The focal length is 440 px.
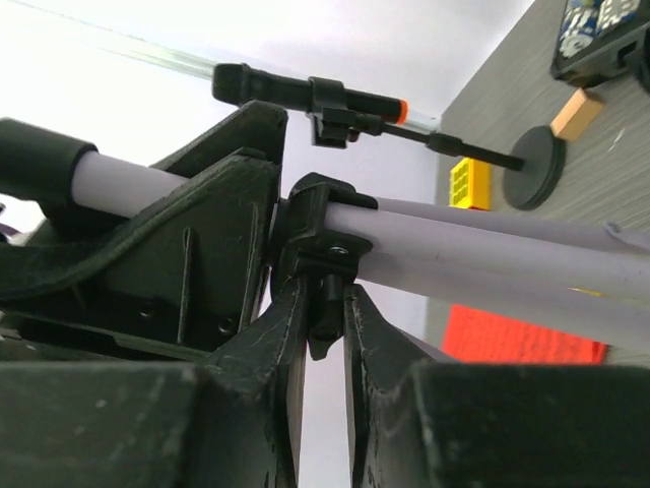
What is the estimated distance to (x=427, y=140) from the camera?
535mm

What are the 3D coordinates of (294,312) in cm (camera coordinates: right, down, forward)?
(-0.8, 1.8, 11.3)

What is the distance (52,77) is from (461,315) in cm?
86.7

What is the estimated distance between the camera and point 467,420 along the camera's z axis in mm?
31

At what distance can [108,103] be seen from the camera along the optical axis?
85.9 centimetres

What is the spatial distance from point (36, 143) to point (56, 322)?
2.48 inches

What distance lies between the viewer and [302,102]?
0.516 meters

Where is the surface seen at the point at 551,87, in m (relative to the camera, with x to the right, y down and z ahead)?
(0.298, -0.204, 0.566)

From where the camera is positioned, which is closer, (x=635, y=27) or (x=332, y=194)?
(x=332, y=194)

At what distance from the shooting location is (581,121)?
0.480 m

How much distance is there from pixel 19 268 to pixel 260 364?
0.123m

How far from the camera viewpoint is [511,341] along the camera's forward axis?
1.728 ft

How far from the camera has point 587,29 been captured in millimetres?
424

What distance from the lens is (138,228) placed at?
14.0 cm

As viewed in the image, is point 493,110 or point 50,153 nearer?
point 50,153

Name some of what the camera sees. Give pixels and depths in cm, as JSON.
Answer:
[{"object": "black collar", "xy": [320, 232], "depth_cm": 13.3}, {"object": "silver tripod legs", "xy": [531, 266], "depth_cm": 13.8}, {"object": "microphone", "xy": [308, 92], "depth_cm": 51.5}, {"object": "yellow block", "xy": [468, 183], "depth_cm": 66.8}]

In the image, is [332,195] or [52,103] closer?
[332,195]

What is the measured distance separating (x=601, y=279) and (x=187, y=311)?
0.137 m
